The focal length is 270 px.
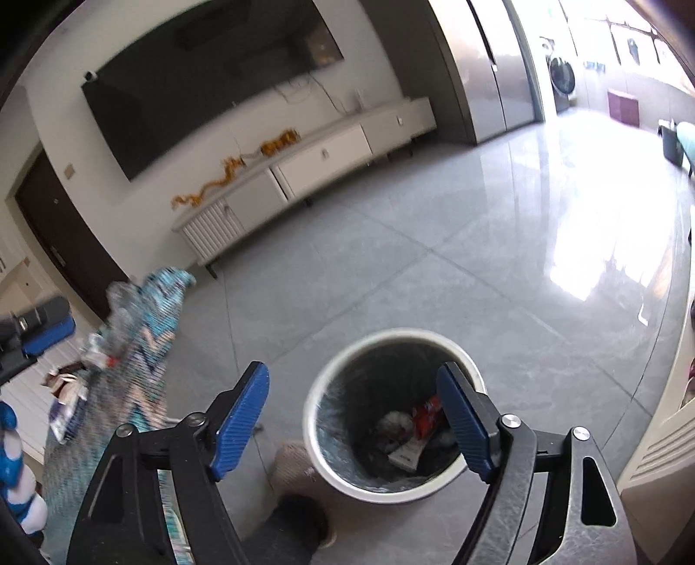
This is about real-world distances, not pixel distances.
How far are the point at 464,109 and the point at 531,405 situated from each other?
166.2 centimetres

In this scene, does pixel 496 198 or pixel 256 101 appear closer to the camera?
pixel 496 198

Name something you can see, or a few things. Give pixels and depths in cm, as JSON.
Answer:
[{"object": "red wrapper", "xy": [427, 411], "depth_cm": 41.6}]

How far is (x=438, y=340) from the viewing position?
0.361 meters

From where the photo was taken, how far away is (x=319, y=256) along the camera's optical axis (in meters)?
1.138

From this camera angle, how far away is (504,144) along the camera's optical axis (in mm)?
1350

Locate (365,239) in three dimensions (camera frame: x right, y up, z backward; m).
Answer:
(0.055, 0.232, -1.095)

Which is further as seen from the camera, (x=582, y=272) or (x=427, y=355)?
(x=582, y=272)

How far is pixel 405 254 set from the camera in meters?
0.936

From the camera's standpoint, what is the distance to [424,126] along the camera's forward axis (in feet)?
5.018

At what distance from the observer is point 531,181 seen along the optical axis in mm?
985

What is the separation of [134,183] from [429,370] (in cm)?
182.7

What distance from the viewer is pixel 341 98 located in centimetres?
147.8

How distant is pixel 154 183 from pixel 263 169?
29.11 inches

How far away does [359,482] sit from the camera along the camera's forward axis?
0.286m

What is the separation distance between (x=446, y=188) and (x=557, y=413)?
1082 mm

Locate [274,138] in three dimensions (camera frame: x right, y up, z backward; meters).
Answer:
(-0.496, 1.002, -1.447)

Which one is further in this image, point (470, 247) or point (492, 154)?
point (492, 154)
